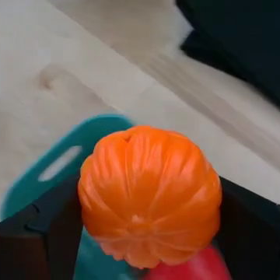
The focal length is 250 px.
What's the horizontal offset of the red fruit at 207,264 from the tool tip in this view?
Right: 3.3 centimeters
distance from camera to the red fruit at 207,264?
About 13.5 centimeters
